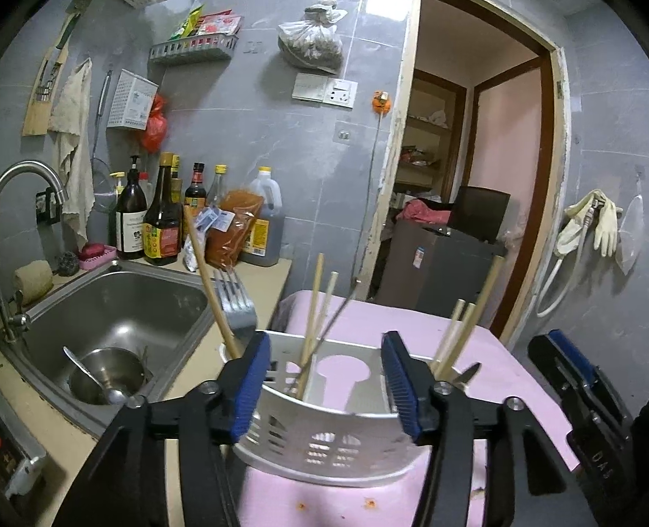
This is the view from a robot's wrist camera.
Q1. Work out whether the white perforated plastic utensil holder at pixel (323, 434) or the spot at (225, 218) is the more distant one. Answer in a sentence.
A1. It would be the spot at (225, 218).

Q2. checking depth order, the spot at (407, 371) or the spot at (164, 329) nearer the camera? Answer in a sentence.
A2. The spot at (407, 371) is nearer.

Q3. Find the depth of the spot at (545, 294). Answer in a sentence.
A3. That's 77.9cm.

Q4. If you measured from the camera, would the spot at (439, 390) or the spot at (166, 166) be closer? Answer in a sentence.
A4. That's the spot at (439, 390).

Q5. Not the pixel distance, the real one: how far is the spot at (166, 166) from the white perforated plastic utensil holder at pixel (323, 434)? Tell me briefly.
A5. Somewhere around 61.0cm.

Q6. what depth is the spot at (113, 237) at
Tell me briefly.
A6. 55.5cm or so.

